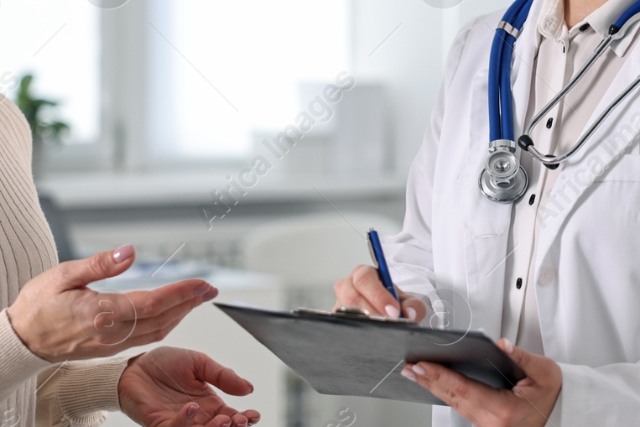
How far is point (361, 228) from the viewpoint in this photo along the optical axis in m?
3.97

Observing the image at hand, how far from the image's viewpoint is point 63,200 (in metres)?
3.70

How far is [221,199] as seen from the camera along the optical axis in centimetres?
408

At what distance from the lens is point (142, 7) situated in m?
4.21

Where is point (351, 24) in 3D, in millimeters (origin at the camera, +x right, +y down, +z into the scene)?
(118, -716, 4597)

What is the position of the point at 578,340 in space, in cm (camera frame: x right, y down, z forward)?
(27, 13, 130)

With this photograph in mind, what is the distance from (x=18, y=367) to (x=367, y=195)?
129 inches

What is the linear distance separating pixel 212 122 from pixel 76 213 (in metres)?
0.76

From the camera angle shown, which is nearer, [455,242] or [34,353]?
[34,353]

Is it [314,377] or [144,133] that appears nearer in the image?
[314,377]

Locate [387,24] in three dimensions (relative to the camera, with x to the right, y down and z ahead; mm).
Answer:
(247, -694, 4458)

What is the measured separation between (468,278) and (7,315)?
541 millimetres

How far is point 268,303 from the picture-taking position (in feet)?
10.2

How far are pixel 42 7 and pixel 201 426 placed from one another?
276 cm

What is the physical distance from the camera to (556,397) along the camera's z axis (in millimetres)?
1218

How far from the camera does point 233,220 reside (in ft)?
13.6

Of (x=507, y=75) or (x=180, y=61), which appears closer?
(x=507, y=75)

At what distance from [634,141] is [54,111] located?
3003 mm

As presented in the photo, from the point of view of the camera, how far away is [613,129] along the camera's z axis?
134 centimetres

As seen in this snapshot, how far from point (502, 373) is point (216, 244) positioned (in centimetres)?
296

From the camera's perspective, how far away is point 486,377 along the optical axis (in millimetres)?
1201

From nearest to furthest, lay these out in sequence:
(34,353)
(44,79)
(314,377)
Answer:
(34,353) → (314,377) → (44,79)

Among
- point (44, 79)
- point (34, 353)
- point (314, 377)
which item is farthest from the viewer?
point (44, 79)
